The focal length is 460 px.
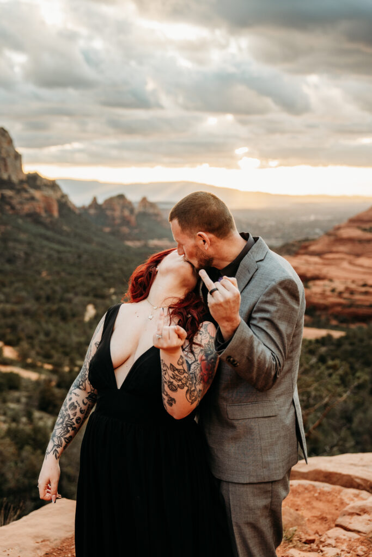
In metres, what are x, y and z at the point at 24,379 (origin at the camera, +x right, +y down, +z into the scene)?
(-4.72, 2.96, 13.47)

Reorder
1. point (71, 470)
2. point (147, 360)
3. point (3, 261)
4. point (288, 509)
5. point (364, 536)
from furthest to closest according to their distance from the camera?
point (3, 261)
point (71, 470)
point (288, 509)
point (364, 536)
point (147, 360)

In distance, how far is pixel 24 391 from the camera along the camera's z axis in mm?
12719

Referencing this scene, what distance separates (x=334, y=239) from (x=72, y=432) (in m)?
36.8

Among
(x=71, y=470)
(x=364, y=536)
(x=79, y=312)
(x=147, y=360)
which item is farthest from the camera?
(x=79, y=312)

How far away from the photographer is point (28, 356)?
16656 mm

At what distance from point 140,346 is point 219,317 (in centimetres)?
59

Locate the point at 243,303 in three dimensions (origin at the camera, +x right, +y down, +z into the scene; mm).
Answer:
(288, 126, 2299)

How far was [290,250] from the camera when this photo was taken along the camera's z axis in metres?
39.4

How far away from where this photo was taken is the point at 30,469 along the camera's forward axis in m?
8.48

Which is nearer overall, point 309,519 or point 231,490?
point 231,490

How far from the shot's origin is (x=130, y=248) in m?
66.4

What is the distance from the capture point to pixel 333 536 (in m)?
3.29

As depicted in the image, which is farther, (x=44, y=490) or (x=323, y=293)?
(x=323, y=293)

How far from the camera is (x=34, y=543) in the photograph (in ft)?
10.4

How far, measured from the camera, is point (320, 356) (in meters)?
16.0

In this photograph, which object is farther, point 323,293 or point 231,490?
point 323,293

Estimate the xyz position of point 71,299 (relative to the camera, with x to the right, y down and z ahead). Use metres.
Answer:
(-6.77, 1.27, 27.23)

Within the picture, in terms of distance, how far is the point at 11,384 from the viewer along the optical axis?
1280 centimetres

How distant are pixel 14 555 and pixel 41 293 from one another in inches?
997

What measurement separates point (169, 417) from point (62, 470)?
25.0 feet

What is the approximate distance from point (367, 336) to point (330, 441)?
32.8ft

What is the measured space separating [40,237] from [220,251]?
166 ft
